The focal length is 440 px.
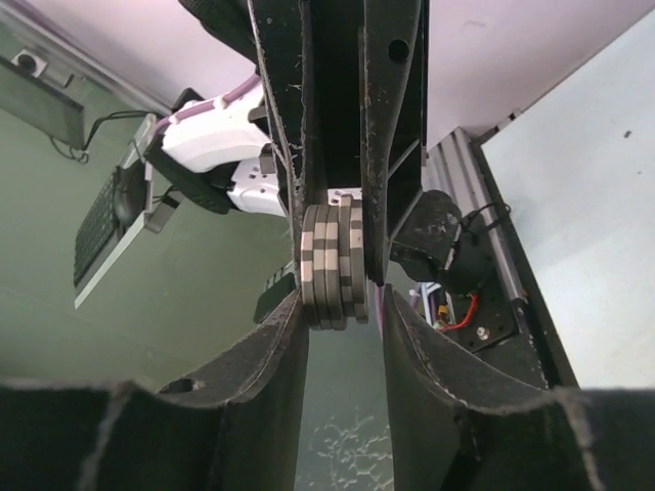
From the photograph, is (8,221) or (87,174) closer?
(87,174)

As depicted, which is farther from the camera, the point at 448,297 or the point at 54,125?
the point at 54,125

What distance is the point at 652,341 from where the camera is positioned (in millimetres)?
350

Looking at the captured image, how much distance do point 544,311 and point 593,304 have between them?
51mm

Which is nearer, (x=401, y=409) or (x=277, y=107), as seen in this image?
(x=401, y=409)

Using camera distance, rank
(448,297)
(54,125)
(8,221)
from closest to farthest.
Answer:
(448,297) < (54,125) < (8,221)

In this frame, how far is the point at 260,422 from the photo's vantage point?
6.6cm

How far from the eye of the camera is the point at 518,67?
0.66 m

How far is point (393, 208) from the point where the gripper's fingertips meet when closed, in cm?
5.1

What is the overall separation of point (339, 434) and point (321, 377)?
0.12 meters

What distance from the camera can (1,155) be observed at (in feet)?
2.72

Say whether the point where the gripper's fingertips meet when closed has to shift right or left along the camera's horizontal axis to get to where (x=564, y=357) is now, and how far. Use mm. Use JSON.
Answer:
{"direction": "right", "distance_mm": 220}

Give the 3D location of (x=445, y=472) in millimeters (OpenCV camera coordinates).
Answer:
(16, 31, 60)

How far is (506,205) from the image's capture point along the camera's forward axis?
55.0 cm

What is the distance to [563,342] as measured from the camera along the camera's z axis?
41.3 cm

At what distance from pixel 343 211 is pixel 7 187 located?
970 millimetres

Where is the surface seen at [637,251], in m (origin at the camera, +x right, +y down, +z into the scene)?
(0.291, 0.005, 0.397)

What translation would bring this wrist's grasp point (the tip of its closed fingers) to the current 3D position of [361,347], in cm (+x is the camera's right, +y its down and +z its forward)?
(4.6, 13.6, 51.2)

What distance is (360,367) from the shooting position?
2.094 ft

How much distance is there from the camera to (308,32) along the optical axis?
157 mm

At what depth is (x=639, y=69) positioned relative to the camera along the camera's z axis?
1.626ft

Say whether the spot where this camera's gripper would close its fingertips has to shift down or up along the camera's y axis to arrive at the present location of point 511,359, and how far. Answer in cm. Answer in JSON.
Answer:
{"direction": "down", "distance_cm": 10.1}

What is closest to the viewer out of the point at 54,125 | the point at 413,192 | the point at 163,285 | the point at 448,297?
the point at 413,192

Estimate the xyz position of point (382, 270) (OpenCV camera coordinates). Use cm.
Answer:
(1.7, 0.8, 13.6)

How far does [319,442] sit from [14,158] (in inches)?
29.33

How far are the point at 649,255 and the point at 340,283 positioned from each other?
39.0 cm
